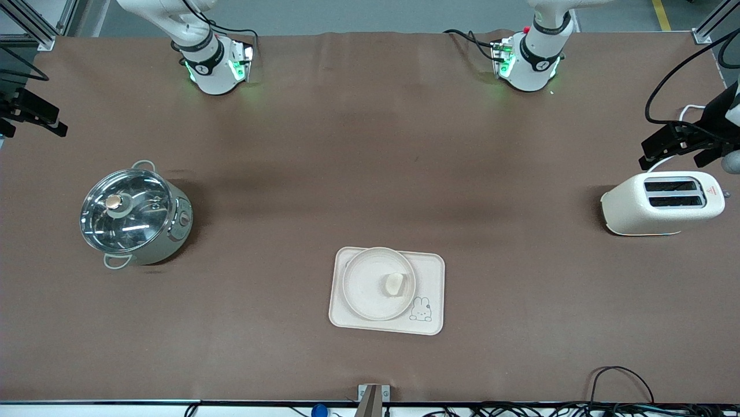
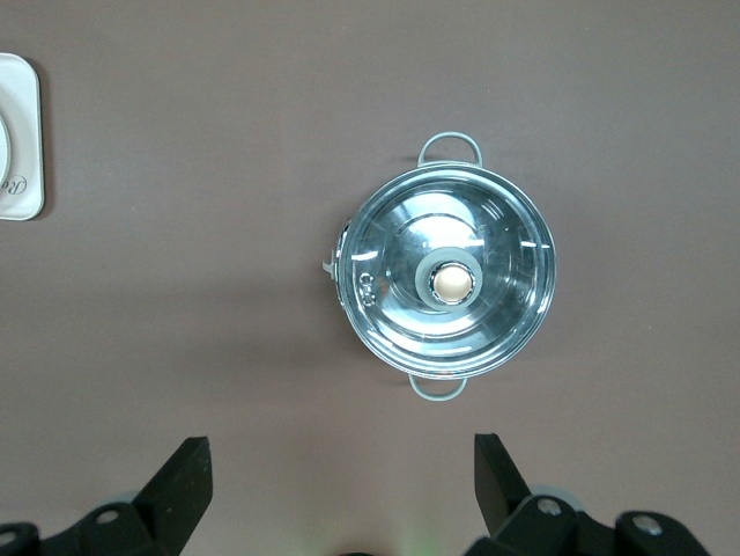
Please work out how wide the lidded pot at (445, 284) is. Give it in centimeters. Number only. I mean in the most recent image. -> 24.5
